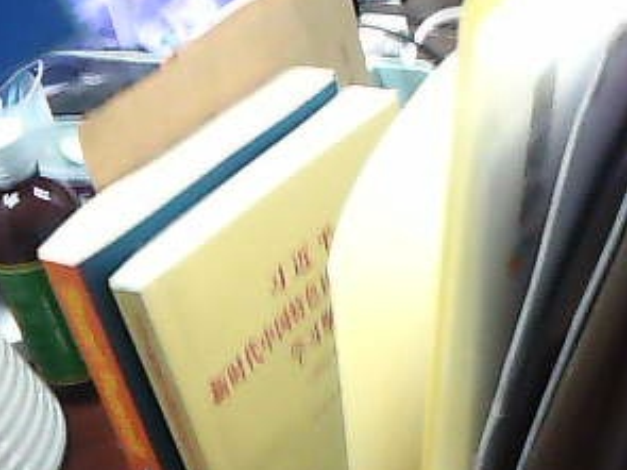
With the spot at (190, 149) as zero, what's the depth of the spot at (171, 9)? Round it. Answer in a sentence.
The gap is 61 cm.
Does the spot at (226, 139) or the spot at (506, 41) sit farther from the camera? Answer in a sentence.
The spot at (226, 139) sits farther back.
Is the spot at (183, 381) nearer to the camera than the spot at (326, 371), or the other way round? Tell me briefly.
The spot at (183, 381), it seems.
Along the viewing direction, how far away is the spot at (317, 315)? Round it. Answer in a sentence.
I'd estimate 35 cm.
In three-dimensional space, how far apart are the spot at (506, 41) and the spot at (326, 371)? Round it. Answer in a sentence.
They're about 24 cm apart.
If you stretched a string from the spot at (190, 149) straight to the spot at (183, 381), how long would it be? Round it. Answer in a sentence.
The distance is about 8 cm.
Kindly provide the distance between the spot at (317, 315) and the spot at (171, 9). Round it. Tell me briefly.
Around 67 cm, point to point.
